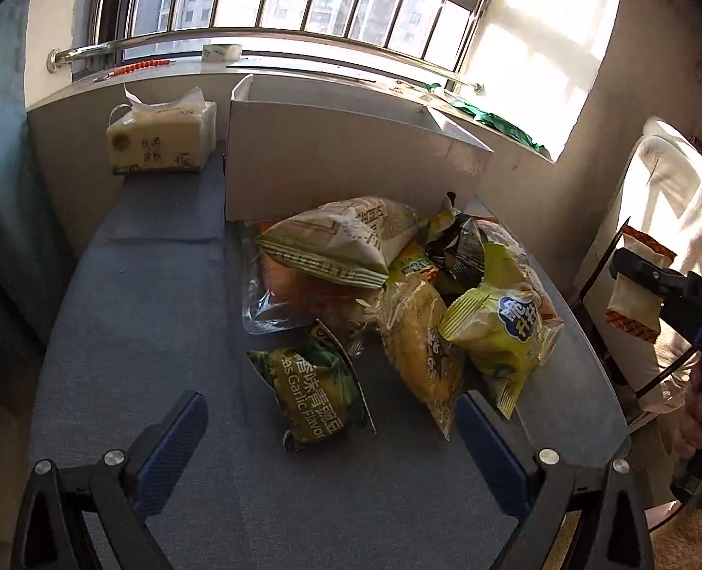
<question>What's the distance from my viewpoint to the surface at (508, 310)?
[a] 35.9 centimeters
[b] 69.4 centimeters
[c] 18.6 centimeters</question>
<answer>c</answer>
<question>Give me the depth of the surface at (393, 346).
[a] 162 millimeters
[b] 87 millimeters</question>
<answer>a</answer>
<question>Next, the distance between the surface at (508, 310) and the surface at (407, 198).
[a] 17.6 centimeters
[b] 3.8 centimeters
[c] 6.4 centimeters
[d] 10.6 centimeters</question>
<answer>a</answer>
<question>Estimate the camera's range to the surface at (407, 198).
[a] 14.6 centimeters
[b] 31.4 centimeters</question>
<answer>b</answer>
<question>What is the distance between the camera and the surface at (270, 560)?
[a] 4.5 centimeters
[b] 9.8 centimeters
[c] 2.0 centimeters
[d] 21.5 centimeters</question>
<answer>b</answer>
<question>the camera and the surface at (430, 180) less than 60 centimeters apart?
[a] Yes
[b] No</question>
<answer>a</answer>
